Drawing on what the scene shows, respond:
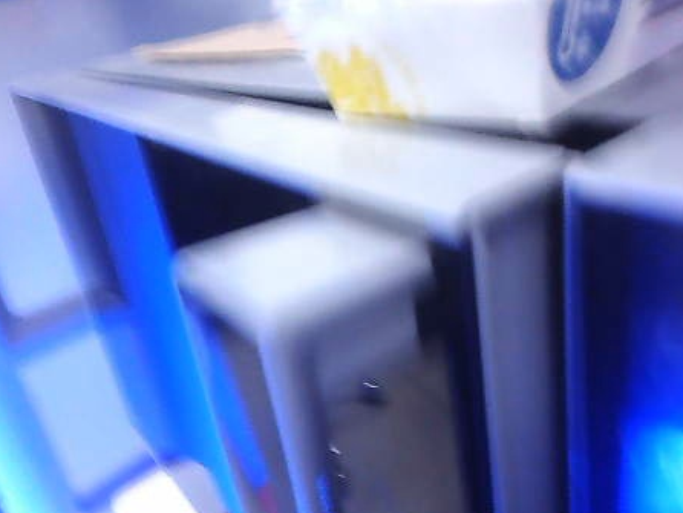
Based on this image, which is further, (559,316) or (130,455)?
(130,455)

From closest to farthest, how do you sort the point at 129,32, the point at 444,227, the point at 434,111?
the point at 444,227 → the point at 434,111 → the point at 129,32

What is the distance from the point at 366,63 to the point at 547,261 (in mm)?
63

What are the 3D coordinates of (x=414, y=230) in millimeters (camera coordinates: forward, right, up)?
(125, 13, 5)

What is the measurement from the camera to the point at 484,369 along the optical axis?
127 mm

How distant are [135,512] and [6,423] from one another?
0.516 ft

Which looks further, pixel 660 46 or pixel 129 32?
pixel 129 32

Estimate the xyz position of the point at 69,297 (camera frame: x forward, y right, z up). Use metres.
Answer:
(0.590, -0.231, -0.035)

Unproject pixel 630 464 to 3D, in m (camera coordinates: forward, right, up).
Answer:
(0.132, 0.055, -0.040)

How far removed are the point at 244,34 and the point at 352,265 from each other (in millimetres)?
324

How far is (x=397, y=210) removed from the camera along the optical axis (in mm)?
126

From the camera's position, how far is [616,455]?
0.14 m

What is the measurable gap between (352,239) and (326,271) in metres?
0.01

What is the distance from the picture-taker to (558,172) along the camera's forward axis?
5.01 inches

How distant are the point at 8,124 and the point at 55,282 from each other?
0.429ft

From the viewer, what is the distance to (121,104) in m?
0.28

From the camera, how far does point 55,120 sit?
15.22 inches

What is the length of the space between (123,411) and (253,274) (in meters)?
0.56

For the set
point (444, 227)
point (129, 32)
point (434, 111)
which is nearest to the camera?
point (444, 227)

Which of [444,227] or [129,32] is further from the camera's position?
[129,32]

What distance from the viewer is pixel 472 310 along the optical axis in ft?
0.40

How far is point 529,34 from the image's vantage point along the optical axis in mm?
128

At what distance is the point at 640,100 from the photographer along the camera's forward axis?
0.503 ft
